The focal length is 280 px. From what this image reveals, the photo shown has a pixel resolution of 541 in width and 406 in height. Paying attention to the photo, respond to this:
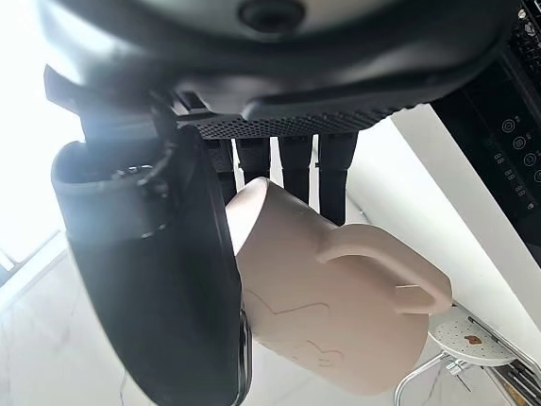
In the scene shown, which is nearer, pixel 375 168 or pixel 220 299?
pixel 220 299

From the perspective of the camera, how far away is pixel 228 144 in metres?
0.15

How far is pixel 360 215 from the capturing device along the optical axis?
78.3 centimetres

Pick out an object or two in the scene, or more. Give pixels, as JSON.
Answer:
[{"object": "mug", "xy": [336, 308]}]

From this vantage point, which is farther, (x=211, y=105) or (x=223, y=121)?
(x=223, y=121)

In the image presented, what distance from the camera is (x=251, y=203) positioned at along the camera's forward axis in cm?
13.3

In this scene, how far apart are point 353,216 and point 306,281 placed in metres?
0.69

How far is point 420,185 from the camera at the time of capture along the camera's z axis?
326mm

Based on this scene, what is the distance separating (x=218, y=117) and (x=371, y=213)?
0.65 meters

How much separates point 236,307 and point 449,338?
2.154 feet

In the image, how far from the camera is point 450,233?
346mm

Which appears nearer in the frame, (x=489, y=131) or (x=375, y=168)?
(x=489, y=131)

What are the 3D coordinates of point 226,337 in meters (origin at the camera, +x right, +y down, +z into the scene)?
(-0.012, 0.035, 0.072)

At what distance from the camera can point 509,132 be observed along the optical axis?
0.32m

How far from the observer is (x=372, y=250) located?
0.12 meters

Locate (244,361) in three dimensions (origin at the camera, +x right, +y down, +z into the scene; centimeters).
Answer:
(-0.8, 4.9, 8.6)

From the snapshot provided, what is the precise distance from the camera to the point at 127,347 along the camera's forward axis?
6.2 centimetres

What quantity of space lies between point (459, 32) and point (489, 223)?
31.7cm
